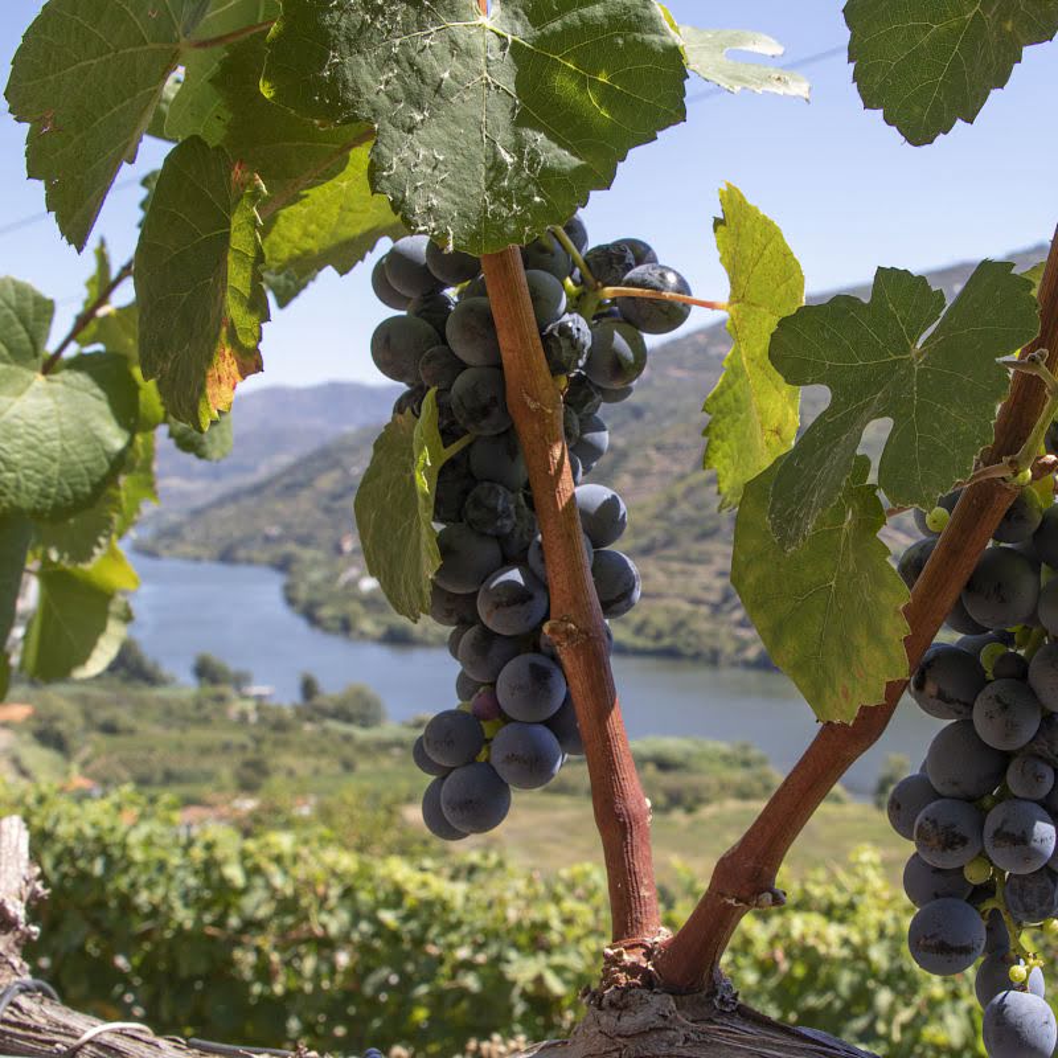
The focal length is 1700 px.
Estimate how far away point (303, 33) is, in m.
0.382
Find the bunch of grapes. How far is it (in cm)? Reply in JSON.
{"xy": [499, 492], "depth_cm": 46.1}
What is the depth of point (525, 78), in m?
0.387
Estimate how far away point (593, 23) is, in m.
0.387
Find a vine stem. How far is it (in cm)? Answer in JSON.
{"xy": [577, 606], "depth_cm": 43.8}
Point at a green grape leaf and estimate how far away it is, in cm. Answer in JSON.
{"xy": [747, 364], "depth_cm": 49.2}
